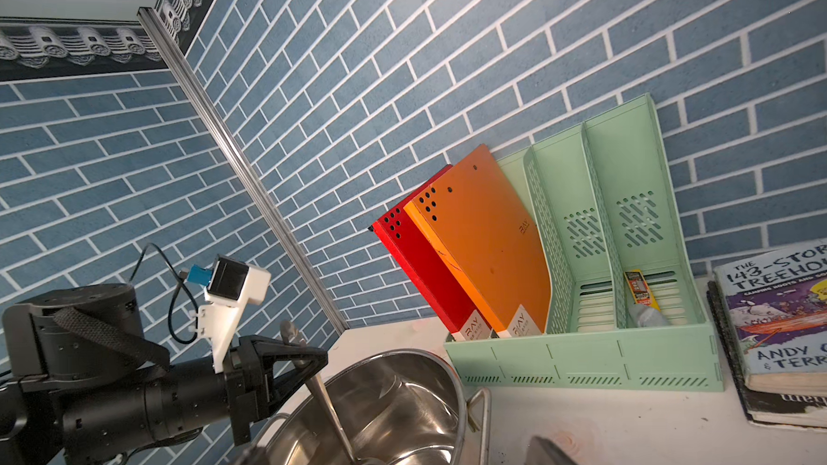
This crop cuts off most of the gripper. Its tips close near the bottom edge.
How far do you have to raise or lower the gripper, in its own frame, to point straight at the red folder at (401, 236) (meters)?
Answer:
You'd move 0.072 m down.
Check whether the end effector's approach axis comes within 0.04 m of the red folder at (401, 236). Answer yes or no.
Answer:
No.
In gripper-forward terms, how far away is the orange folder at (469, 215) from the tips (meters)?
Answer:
Looks like 0.387 m.
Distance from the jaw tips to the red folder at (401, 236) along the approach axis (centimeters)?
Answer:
About 37.7 cm, forward only.
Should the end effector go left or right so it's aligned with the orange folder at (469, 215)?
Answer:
It's right for the orange folder at (469, 215).
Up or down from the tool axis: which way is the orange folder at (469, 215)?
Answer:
It's down.
